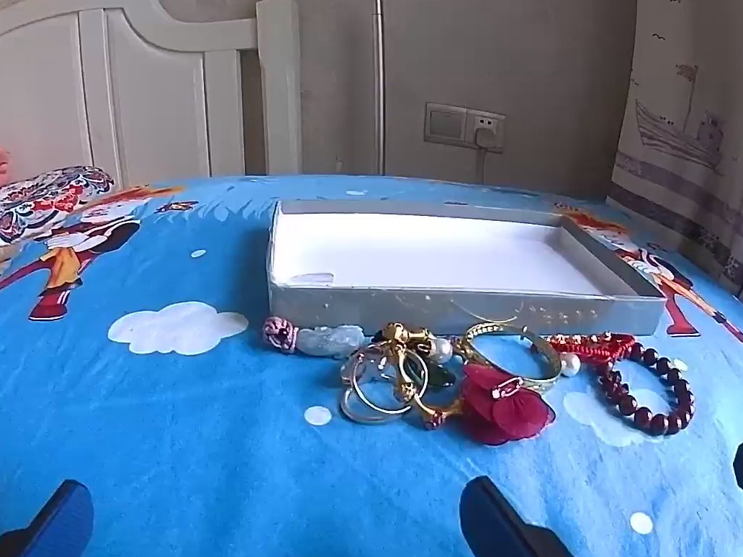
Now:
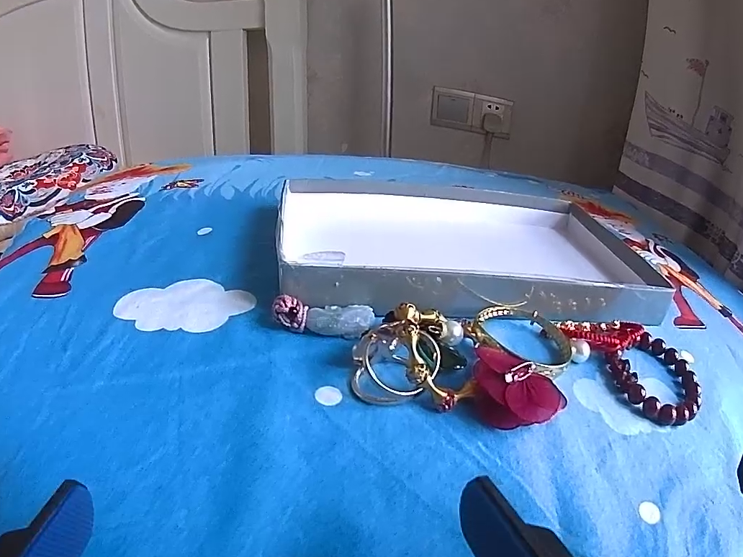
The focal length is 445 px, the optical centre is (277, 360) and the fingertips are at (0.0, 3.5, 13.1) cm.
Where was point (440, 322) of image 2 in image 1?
[429, 340]
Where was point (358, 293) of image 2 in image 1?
[348, 313]
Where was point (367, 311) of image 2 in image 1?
[356, 331]
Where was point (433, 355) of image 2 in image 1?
[421, 373]
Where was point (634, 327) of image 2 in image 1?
[625, 338]
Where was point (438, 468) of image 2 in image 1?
[427, 485]
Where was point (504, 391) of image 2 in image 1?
[491, 407]
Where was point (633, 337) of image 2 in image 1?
[624, 349]
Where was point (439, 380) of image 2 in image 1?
[427, 398]
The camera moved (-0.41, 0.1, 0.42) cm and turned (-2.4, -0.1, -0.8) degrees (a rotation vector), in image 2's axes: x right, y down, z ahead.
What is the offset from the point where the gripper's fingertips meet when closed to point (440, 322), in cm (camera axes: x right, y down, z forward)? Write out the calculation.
Match in image 1: (429, 340)
Lens distortion: small
Without the rotation = (429, 340) rotated by (2.4, 0.1, 0.8) degrees = (431, 323)
Disparity in x = 431 − 440 = -9 px, too small to triangulate
Depth by eye ≈ 22.3 cm
Right of the camera ≈ 8.6 cm
Down from the camera ≈ -2.0 cm
From the fingertips = (right, down, depth) − fingertips = (8.6, -2.0, 22.3) − (0.0, 3.5, 13.1) = (8.6, -5.5, 9.2) cm
If I closed now, would that point be between the fingertips? no
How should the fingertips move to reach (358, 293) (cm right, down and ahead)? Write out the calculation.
Match in image 1: (348, 313)
Lens distortion: small
Without the rotation = (348, 313) rotated by (2.4, 0.1, 0.8) degrees = (350, 295)
Disparity in x = 350 − 358 = -8 px, too small to triangulate
Depth by eye ≈ 23.7 cm
Right of the camera = (x − centre x) × depth / focal length = (358 − 277) × 23.7 / 445 = 4.3 cm
Down from the camera = (y − centre y) × depth / focal length = (293 − 360) × 23.7 / 445 = -3.6 cm
From the fingertips = (right, down, depth) − fingertips = (4.3, -3.6, 23.7) − (0.0, 3.5, 13.1) = (4.3, -7.1, 10.6) cm
If I closed now, would that point be between the fingertips? no
